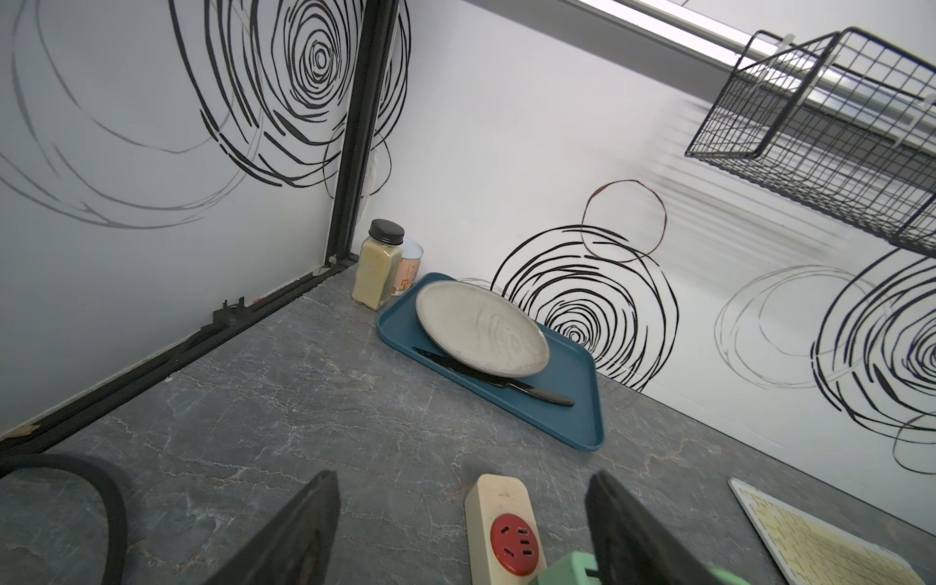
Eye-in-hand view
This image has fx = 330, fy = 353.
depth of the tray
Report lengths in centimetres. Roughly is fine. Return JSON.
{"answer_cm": 40}

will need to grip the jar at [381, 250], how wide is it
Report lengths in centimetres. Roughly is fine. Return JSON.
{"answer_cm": 5}

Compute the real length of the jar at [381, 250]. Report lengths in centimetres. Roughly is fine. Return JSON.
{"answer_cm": 11}

